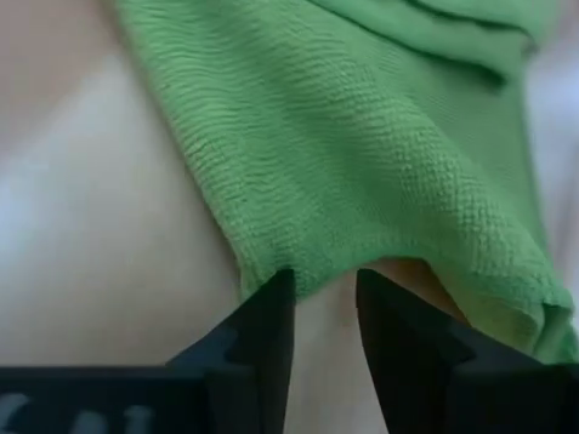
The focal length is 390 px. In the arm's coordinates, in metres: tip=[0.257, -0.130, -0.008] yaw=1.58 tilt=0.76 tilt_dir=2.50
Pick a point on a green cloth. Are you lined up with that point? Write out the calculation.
Green cloth: at (339, 100)
Where the gripper would land, going straight down: (317, 289)
Offset right in the image ≈ -0.001 m
Offset up in the image ≈ 0.053 m
Image right, in the arm's axes = (cos(yaw), sin(yaw)) = (cos(1.58), sin(1.58)) = (-0.009, 1.000)
Image up, in the arm's axes = (-sin(yaw), cos(yaw)) = (-1.000, -0.009)
Move = offset right × image right + offset up × image up = -0.001 × (-0.009, 1.000) + 0.053 × (-1.000, -0.009) = (-0.053, -0.001) m
New position = tip + move = (0.257, -0.130) + (-0.053, -0.001) = (0.204, -0.131) m
Distance to move = √((-0.053)² + (-0.001)²) = 0.053 m
Lined up (within 0.02 m)? 0.053 ≥ 0.02, so no
